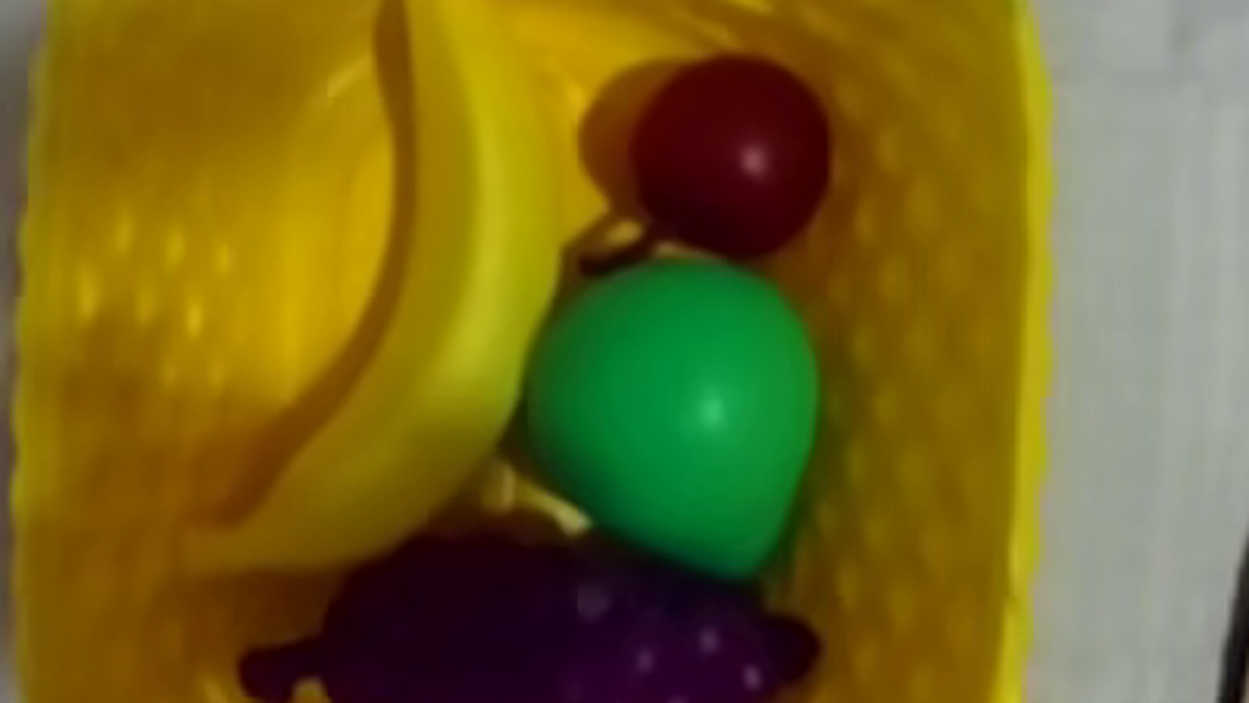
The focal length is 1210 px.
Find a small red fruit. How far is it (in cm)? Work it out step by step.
Location: (729, 151)
Endpoints: (629, 157), (829, 157)
Apparent size = 829 − 629 = 200 px
Real size ≈ 4.8 cm
Depth = focal length × real size ÷ apparent size = 1210 × 4.8 ÷ 200 = 29.0 cm
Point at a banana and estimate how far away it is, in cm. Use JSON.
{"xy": [426, 267], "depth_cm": 28.9}
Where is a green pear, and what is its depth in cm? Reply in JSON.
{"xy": [679, 407], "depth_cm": 26.2}
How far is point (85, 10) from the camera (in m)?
0.196
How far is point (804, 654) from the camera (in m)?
0.277
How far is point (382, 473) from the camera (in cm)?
28.1
